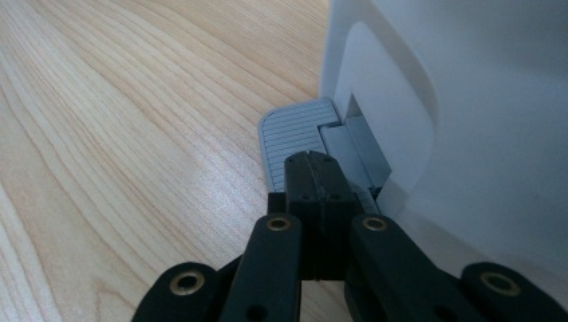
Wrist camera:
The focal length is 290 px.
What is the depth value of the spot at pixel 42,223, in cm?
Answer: ~11.5cm.
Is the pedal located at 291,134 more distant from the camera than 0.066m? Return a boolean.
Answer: True
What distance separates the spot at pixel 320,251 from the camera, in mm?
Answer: ~76mm.
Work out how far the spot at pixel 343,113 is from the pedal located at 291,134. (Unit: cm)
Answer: ~2.6cm.
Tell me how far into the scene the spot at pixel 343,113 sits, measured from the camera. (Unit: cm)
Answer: ~13.3cm.
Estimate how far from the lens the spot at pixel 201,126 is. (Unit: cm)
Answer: ~15.0cm.
